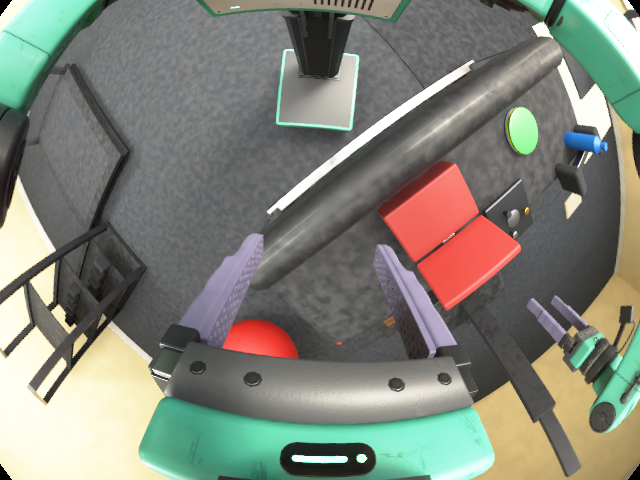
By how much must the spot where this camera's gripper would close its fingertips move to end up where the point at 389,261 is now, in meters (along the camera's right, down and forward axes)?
(0.044, 0.006, -0.026)

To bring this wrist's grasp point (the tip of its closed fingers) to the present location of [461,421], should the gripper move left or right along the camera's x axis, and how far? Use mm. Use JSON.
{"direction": "right", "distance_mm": 35}

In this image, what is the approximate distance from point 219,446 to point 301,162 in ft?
4.851

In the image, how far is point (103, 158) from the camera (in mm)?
1169

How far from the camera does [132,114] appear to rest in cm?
121.2

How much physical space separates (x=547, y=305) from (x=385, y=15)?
3597 millimetres

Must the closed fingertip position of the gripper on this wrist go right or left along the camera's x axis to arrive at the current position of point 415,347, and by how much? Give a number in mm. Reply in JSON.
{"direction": "right", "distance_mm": 41}

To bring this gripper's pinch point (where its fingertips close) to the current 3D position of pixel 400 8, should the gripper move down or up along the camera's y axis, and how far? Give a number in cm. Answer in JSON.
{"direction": "up", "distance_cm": 27.3}

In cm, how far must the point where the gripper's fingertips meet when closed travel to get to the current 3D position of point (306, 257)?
44.1

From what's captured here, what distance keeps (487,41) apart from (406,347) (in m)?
2.133

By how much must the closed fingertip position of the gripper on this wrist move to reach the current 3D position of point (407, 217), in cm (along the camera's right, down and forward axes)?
(23.5, -6.7, 43.1)

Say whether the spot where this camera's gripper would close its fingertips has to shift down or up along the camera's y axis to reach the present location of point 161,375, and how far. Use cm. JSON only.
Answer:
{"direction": "down", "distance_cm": 3.4}

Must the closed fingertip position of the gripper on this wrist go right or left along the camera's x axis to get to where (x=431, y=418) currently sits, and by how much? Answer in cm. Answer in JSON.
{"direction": "right", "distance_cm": 2.7}

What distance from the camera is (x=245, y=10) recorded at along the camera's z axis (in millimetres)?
189

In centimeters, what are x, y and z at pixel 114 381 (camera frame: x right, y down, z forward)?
(-238.7, 164.4, 162.5)

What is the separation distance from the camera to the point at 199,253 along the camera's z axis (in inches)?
65.40

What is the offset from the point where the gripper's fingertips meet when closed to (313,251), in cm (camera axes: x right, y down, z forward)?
(-1.6, 2.2, 42.9)

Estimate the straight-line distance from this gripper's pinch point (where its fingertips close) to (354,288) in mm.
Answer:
670

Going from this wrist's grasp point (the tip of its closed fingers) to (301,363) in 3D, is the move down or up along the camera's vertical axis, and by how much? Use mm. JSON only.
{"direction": "down", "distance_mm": 26}

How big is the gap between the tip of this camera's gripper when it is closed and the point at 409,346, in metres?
0.095
